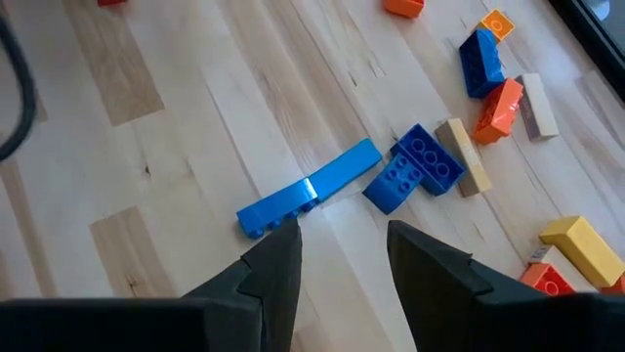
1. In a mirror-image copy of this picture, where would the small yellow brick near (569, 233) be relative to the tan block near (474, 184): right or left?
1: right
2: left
2
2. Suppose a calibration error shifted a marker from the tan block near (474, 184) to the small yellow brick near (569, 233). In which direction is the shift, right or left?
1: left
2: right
2
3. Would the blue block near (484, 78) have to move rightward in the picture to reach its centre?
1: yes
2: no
2
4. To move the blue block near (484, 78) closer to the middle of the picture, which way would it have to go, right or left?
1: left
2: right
1
